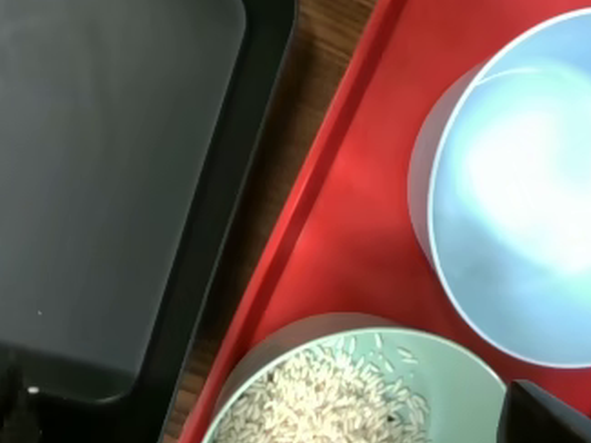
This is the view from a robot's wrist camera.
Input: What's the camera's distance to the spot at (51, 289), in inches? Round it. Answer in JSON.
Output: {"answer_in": 8}
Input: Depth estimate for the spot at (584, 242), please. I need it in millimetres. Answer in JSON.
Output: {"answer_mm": 250}
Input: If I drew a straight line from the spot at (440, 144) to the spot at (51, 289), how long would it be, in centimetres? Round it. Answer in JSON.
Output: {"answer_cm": 15}
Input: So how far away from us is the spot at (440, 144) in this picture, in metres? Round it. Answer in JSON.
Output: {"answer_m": 0.19}
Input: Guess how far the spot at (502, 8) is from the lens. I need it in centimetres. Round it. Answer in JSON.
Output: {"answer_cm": 23}
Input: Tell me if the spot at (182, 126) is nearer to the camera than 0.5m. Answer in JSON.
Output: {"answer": true}
